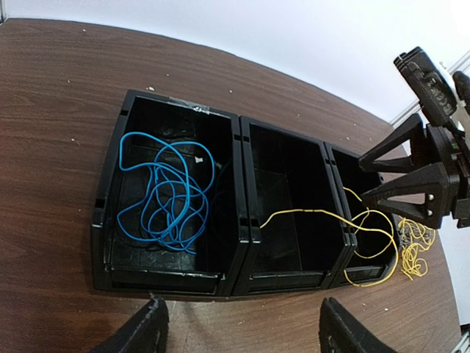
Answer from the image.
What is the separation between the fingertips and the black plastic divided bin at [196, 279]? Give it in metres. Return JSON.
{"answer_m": 0.113}
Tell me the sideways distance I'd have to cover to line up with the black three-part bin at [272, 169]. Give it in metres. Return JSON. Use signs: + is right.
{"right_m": 0.039}
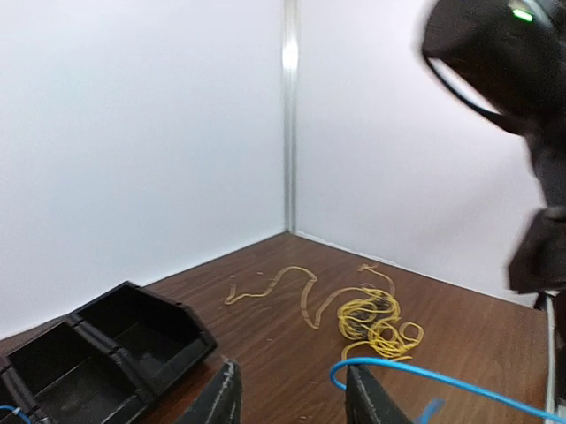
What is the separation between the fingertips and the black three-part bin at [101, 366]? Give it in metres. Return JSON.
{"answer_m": 0.345}
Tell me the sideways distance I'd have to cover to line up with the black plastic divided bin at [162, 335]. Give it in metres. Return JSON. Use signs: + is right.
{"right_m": -0.204}
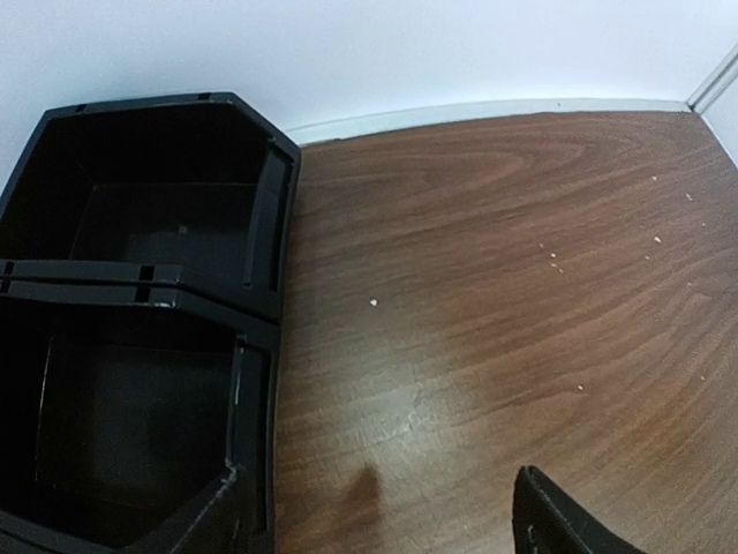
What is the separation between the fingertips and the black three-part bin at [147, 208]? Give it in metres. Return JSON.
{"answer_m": 0.252}
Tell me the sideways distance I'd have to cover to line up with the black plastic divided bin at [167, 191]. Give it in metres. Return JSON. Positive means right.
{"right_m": -0.158}
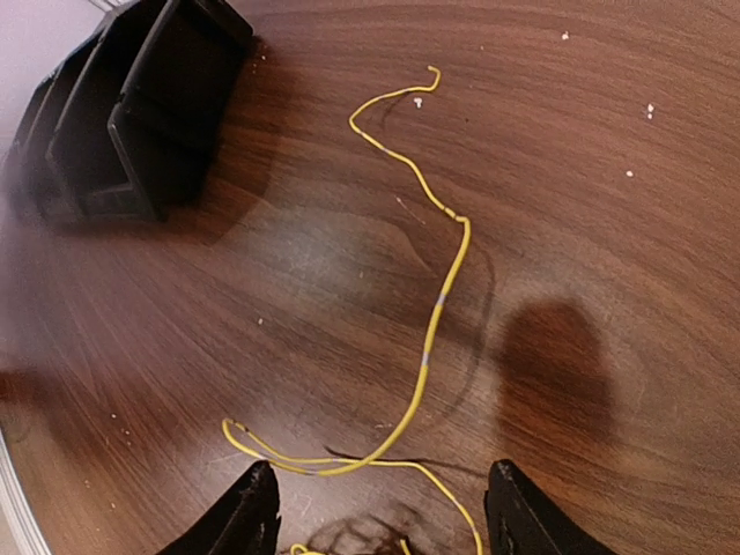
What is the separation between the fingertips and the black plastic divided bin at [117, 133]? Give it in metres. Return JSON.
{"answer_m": 0.204}
